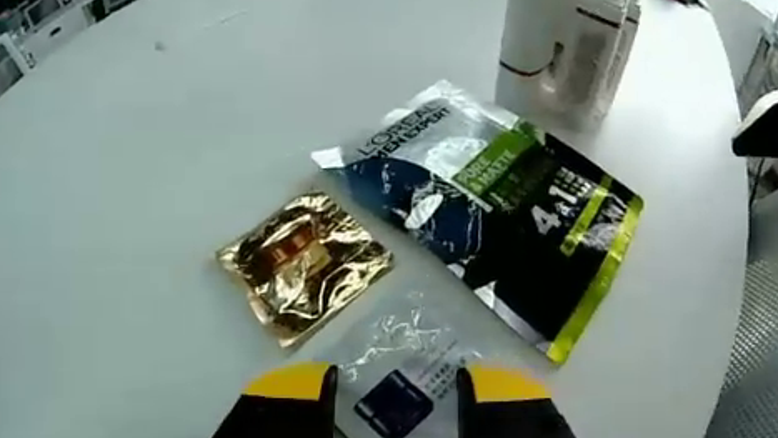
### Planning a pinch grasp on the gold sachet: how wide is it?
6.2 centimetres

### Can you tell how far the gold sachet is from the camera?
15.5 centimetres

